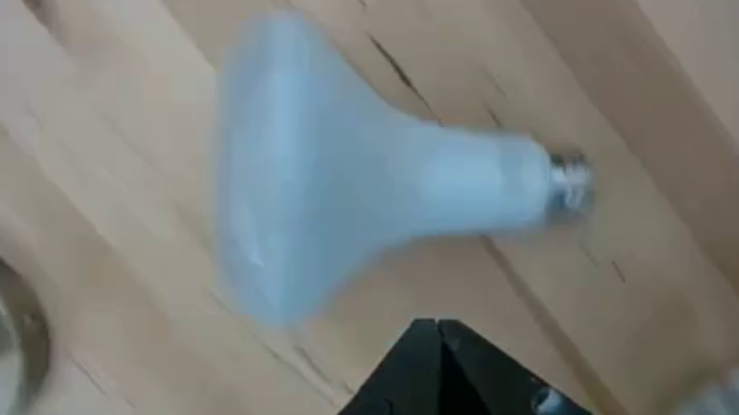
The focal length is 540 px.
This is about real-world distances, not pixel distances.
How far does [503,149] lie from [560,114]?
0.072 feet

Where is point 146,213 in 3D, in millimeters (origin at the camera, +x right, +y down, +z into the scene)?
(-83, 3, 205)

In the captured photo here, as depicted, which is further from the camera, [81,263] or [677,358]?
[81,263]

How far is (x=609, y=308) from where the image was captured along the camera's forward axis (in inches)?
6.92

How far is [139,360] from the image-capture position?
0.704 ft

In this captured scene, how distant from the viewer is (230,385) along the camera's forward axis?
0.21m

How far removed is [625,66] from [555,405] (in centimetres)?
13.2

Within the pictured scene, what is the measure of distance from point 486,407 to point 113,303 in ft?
0.61

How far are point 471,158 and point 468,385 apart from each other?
10.2cm

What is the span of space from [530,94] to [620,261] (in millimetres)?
61

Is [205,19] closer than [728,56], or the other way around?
[728,56]

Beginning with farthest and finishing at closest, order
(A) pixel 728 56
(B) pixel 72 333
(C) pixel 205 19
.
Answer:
1. (B) pixel 72 333
2. (C) pixel 205 19
3. (A) pixel 728 56

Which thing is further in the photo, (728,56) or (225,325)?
(225,325)

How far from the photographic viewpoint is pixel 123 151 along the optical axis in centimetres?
20.5

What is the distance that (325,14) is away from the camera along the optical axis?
183mm

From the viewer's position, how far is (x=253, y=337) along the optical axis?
0.20 meters

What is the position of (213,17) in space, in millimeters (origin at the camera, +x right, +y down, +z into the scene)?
(-53, -64, 191)

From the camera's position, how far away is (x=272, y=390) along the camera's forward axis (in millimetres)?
204

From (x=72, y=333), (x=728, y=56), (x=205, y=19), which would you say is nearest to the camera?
(x=728, y=56)

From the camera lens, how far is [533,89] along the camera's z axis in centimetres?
17.2

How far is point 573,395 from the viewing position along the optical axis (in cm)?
18.2

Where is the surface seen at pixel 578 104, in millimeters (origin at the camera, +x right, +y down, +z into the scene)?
(65, -32, 170)

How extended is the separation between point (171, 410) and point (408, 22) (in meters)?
0.17
